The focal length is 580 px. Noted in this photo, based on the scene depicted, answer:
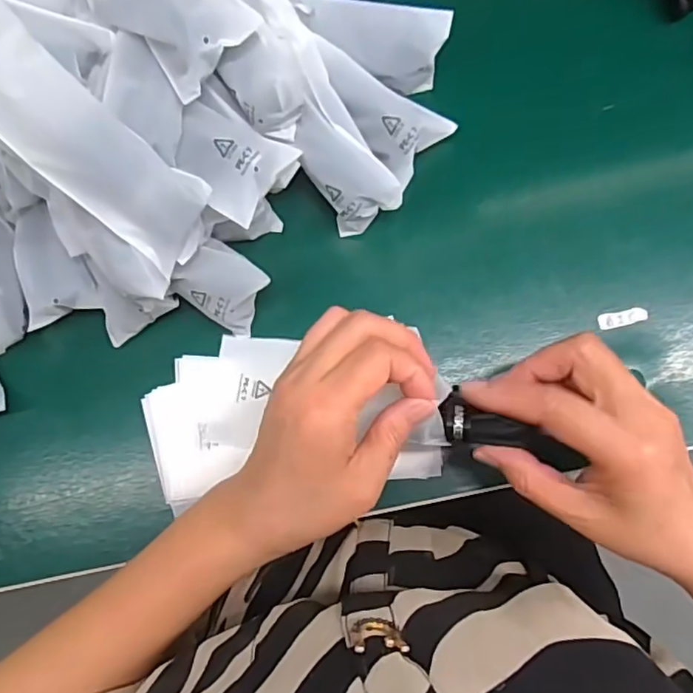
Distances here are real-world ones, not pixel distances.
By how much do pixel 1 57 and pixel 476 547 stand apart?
14.56 inches

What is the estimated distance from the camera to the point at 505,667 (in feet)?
0.735

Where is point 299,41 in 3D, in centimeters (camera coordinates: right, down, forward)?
(-2.8, -17.9, 35.5)

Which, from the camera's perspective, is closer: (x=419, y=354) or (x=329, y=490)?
(x=329, y=490)

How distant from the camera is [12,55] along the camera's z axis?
0.236 m

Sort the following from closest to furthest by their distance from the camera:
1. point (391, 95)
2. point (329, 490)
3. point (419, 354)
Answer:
point (329, 490) < point (419, 354) < point (391, 95)

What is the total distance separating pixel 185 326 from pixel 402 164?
0.171m

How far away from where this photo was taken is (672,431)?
268mm

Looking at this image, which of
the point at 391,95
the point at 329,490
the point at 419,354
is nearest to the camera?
the point at 329,490

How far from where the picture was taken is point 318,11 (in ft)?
1.196

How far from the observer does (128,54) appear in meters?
0.321

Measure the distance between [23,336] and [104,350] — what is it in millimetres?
55

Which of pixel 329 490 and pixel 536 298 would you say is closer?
pixel 329 490

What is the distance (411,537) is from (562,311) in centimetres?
17.3

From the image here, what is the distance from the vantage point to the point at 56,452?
374 mm

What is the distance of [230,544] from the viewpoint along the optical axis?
10.96 inches

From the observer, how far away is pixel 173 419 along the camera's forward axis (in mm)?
365

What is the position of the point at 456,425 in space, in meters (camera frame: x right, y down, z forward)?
(0.056, 0.042, 0.296)

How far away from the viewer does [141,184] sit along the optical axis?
293 millimetres

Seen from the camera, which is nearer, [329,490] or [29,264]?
[329,490]

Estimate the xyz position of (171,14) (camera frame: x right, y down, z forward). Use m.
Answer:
(-0.091, -0.169, 0.306)

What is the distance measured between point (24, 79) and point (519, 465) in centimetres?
28.0

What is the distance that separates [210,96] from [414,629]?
30.3 cm
